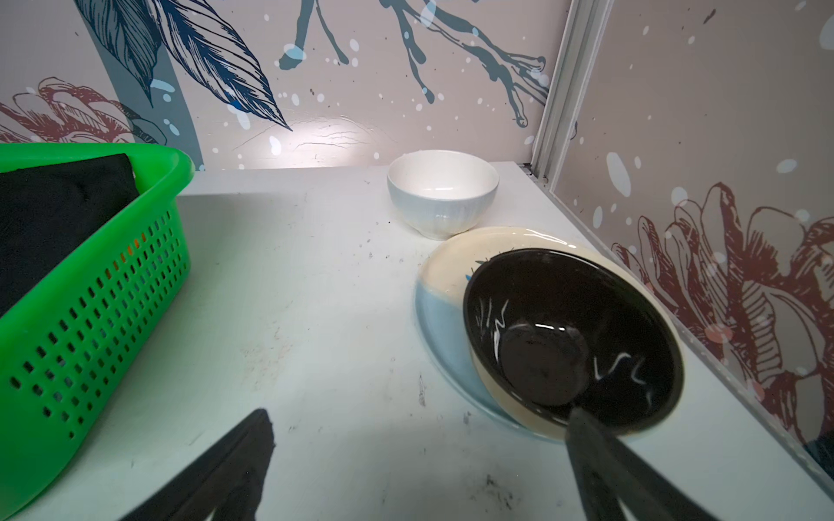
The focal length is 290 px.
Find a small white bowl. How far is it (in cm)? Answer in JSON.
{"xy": [441, 183], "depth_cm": 37.5}
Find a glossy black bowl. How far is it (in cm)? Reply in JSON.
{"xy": [571, 333], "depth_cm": 20.5}
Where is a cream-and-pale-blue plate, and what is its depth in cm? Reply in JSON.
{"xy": [447, 270], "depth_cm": 28.3}
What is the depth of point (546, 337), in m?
0.206
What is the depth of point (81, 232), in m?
0.205
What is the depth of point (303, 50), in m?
0.415
